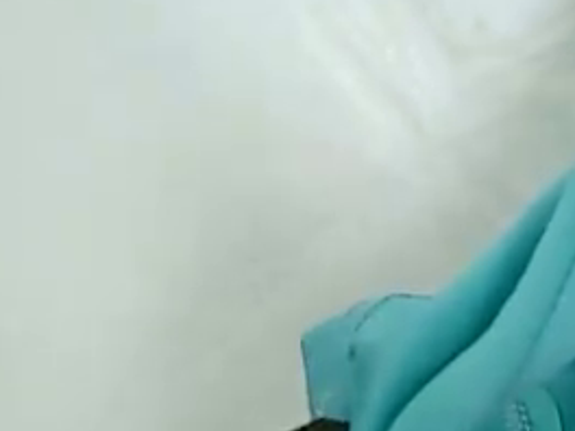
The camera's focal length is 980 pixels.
What's the front-to-back distance from the spot at pixel (340,179) to the spot at pixel (57,1), relative to the camera?
A. 49 centimeters B. 13 centimeters C. 6 centimeters D. 25 centimeters
=> C
What's the z-distance of the spot at pixel (299,286) from the camera?
A. 17 centimeters B. 28 centimeters C. 46 centimeters
=> B
What's nearer the camera in this picture, the spot at pixel (105,64) or the spot at pixel (508,51)?
A. the spot at pixel (508,51) B. the spot at pixel (105,64)
=> A
The spot at pixel (5,66) is less than 20 centimeters from camera, true?
A. No B. Yes
=> A
So how far away from us is the spot at pixel (140,201) in this picture?
A. 51 centimeters B. 31 centimeters
=> B
